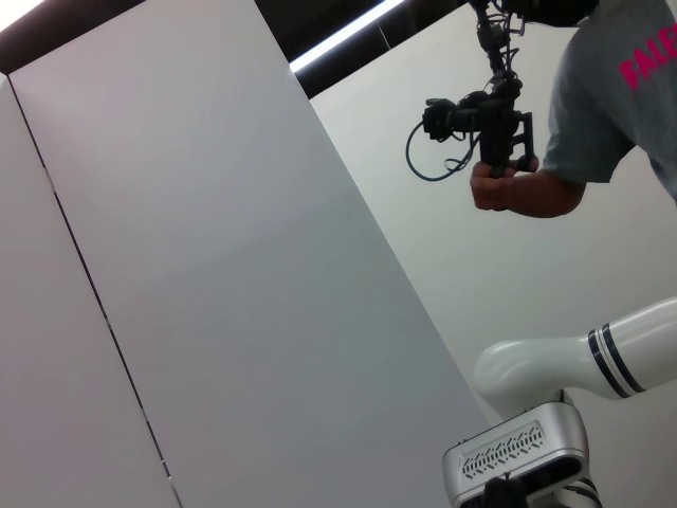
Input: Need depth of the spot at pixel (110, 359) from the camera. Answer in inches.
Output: It's 35.2 inches away.
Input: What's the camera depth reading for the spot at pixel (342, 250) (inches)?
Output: Close to 35.1 inches.
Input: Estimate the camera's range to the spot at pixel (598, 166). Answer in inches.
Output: That's 38.2 inches.
